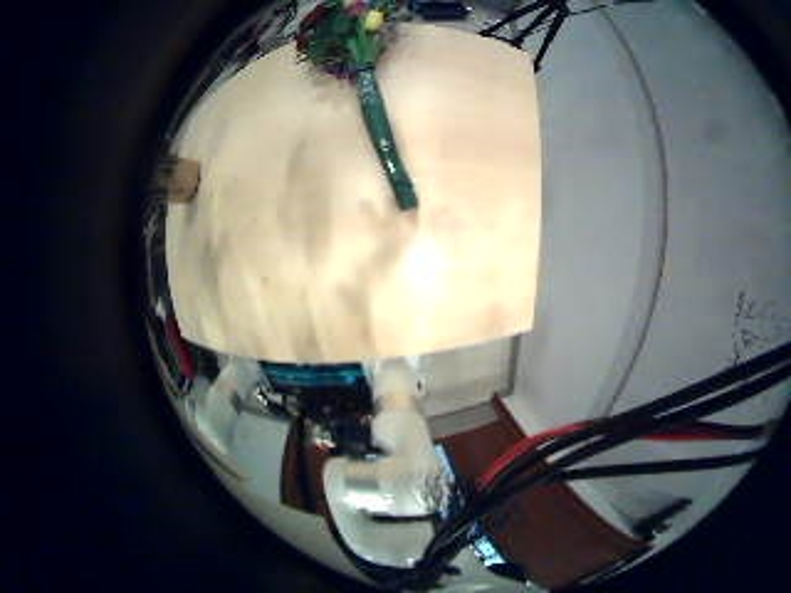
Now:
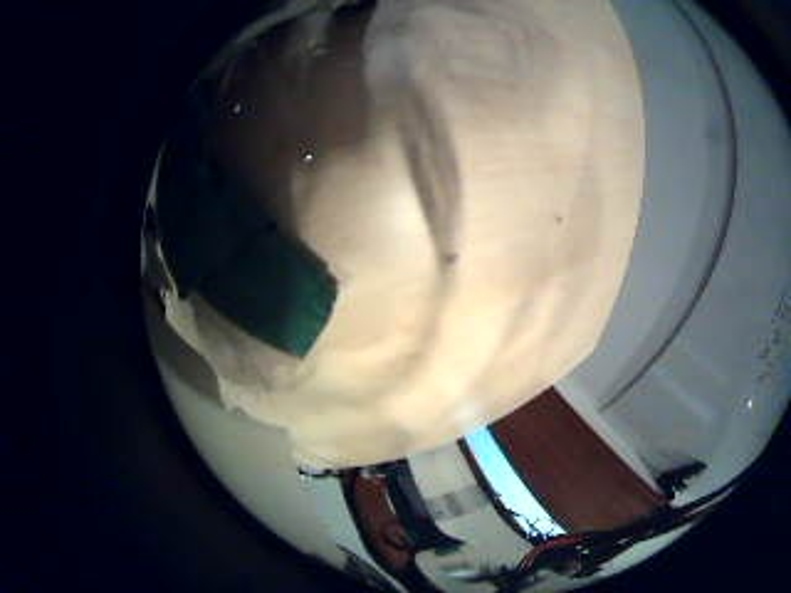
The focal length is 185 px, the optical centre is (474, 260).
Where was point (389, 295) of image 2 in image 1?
[428, 215]
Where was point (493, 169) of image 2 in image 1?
[460, 194]
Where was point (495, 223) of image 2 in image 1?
[459, 207]
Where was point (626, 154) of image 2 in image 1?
[522, 197]
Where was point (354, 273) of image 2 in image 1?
[423, 206]
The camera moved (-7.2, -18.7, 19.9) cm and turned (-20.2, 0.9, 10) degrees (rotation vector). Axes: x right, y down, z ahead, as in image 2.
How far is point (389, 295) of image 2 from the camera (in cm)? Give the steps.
Match in image 1: (428, 215)
Lens distortion: small
Corrected for the turn = (428, 215) rotated by (20.2, -0.9, -10) degrees = (403, 147)
Shift in y = 147 - 295 = -148 px
Pixels from centre = 147 - 260 = -113 px
Depth = (focal length * move down - pixels from centre * move ahead) / shift = (185 * (-18.7) - (-113) * 19.9) / (-148) = (-3459.5 - (-2248.7)) / (-148) = -1210.8 / (-148) = 8.2 cm
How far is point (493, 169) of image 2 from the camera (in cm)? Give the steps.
Match in image 1: (460, 194)
Lens distortion: small
Corrected for the turn = (460, 194) rotated by (20.2, -0.9, -10) degrees = (433, 111)
Shift in x = 433 - 493 = -60 px
Pixels from centre = 433 - 474 = -41 px
Depth = (focal length * move right - pixels from centre * move ahead) / shift = (185 * (-7.2) - (-41) * 19.9) / (-60) = (-1332 - (-815.9)) / (-60) = -516.1 / (-60) = 8.6 cm
